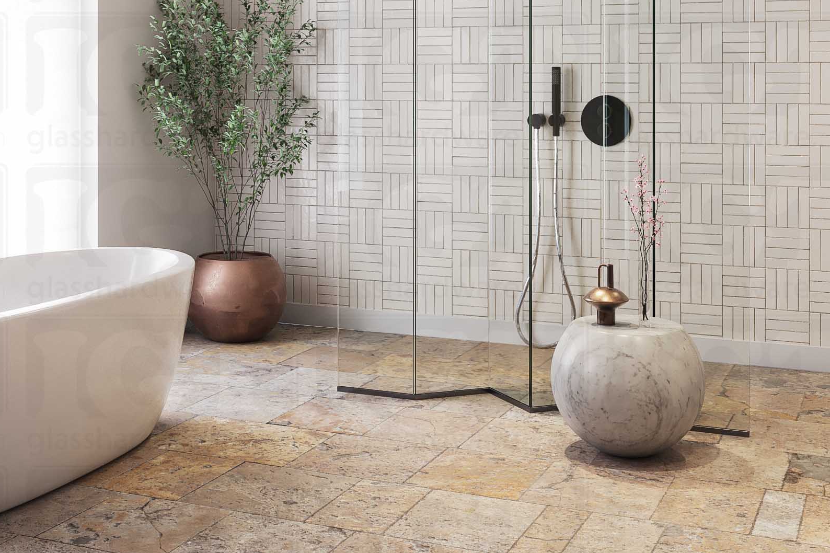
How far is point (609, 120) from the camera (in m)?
3.838
